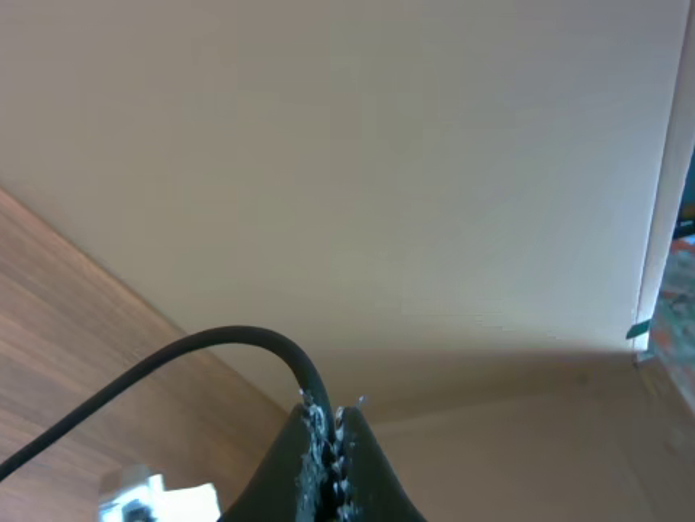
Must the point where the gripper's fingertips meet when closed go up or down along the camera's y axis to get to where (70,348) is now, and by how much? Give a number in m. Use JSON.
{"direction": "down", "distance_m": 0.075}

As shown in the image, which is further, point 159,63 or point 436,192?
point 436,192

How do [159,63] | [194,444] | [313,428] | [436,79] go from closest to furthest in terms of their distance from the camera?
[313,428]
[159,63]
[436,79]
[194,444]

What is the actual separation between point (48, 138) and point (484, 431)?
936 millimetres

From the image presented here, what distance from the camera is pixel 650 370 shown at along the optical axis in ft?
3.129

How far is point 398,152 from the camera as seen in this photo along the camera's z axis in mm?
550

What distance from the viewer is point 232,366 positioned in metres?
0.888

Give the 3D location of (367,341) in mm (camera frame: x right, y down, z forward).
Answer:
(35, 146, 853)

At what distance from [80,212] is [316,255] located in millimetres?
313

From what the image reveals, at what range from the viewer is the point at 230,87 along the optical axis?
1.545ft

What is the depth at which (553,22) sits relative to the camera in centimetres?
45.4

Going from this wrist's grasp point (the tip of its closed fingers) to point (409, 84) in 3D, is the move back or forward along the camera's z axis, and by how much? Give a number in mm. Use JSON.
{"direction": "forward", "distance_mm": 392}

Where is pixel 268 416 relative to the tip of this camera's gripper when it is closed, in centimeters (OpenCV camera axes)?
(-16.0, 29.0, 87.4)

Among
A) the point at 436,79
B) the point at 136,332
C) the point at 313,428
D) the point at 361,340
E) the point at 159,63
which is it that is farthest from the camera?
the point at 361,340

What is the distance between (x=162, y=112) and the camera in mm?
486

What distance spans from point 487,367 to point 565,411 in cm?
18.5

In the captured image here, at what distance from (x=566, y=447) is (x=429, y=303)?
1.441 feet

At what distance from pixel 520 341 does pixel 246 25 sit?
725 millimetres

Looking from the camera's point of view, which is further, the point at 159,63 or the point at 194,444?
the point at 194,444

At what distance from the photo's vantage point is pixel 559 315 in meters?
0.835

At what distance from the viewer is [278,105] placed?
49.0cm

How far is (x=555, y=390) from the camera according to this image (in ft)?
3.272

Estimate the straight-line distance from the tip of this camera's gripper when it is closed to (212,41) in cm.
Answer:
43.4

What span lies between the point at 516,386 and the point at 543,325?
8.94 inches

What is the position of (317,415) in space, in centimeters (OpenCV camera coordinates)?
(-0.6, 2.9, 8.7)

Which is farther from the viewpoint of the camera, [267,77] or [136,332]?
[136,332]

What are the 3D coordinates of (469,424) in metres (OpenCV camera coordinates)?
(0.264, 0.353, 1.021)
